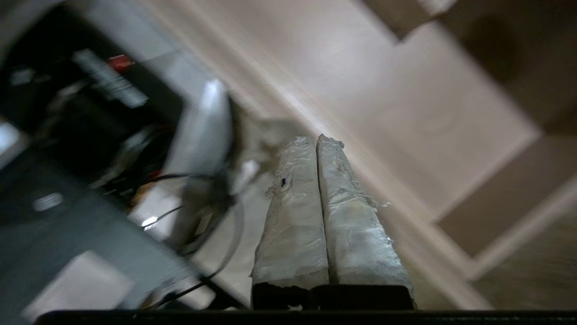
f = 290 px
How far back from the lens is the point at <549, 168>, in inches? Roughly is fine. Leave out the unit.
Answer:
13
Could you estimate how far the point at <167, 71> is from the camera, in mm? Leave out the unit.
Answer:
452
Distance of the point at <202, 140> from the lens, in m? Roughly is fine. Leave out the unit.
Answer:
0.47
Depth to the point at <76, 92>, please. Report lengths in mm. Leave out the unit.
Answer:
500
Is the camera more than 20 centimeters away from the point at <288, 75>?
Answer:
yes
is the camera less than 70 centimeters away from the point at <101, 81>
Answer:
yes
